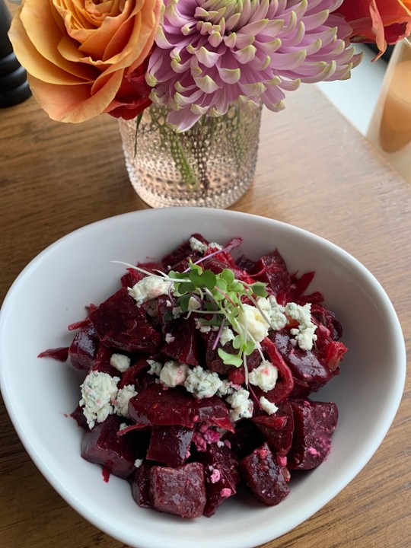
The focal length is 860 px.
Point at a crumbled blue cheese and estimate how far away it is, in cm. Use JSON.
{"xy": [98, 396], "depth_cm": 38.1}
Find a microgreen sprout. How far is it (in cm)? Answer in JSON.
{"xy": [215, 304], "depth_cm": 37.6}
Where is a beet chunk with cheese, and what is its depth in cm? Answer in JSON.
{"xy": [176, 408], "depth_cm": 36.6}
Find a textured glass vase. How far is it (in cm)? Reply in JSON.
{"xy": [192, 158], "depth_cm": 45.2}
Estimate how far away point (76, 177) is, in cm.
52.4
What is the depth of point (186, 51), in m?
0.37
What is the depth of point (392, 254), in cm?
48.9
